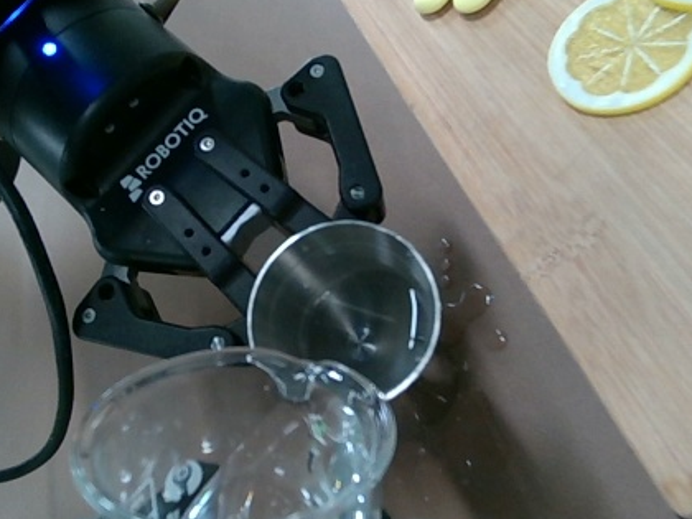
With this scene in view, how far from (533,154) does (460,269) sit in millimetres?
57

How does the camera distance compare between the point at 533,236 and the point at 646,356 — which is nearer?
the point at 646,356

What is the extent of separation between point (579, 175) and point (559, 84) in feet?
0.13

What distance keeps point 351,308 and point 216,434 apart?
63 millimetres

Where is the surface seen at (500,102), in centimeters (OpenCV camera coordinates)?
(6.5, -6.6, 27.3)

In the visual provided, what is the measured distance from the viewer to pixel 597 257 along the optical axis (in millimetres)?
223

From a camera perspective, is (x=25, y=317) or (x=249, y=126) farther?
(x=25, y=317)

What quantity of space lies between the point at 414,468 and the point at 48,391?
0.33 m

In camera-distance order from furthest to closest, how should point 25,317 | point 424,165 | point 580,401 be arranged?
point 25,317 → point 424,165 → point 580,401

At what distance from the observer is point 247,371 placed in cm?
14.5

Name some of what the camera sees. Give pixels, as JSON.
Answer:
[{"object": "glass", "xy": [236, 495]}]

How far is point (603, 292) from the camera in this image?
0.714ft

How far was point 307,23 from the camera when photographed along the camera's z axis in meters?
0.42

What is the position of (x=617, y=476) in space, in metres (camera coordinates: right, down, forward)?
(0.088, 0.071, 0.212)

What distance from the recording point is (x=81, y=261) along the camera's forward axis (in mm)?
509

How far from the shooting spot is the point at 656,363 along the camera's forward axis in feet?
0.65

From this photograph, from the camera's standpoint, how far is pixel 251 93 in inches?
8.25

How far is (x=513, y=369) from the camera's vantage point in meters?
0.25
